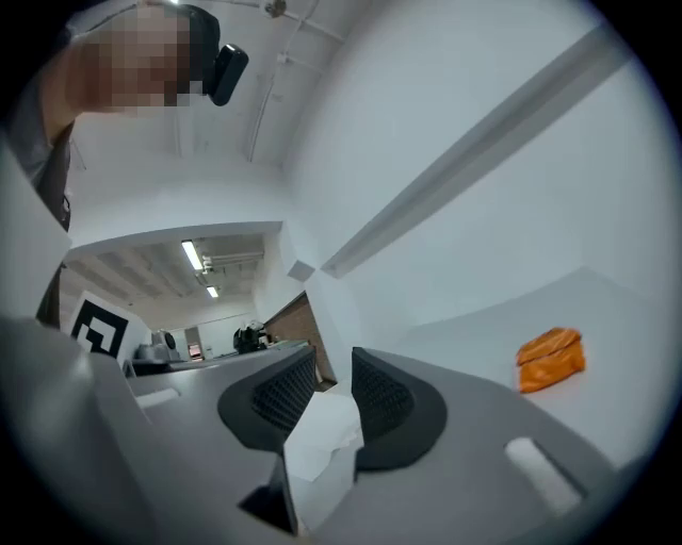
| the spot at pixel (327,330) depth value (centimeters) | 156 |
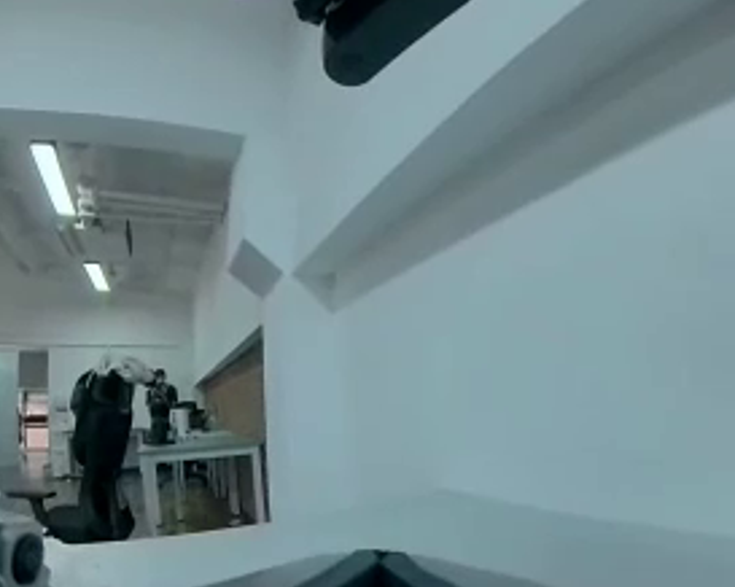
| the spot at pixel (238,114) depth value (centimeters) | 176 |
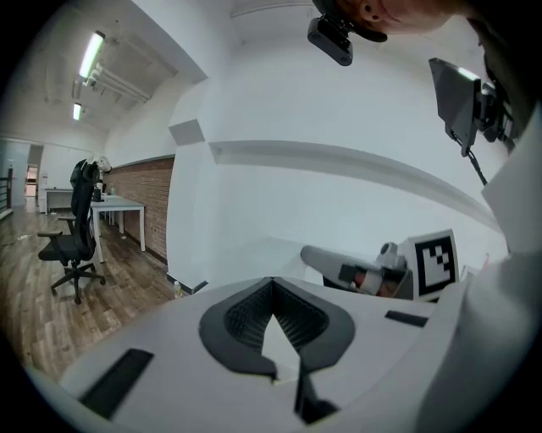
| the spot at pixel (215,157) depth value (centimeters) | 110 |
